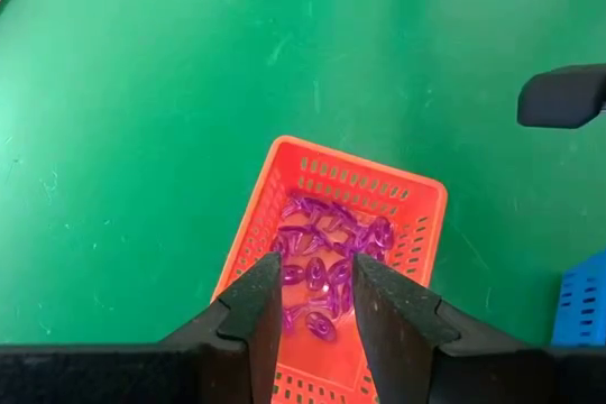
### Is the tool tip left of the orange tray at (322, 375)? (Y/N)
Y

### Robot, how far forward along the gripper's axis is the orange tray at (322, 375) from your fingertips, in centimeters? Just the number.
9.2

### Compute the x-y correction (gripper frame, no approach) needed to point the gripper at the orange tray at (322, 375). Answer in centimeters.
right 1.5, then down 13.4

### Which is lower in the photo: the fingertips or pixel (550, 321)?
pixel (550, 321)

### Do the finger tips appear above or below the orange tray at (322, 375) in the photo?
above

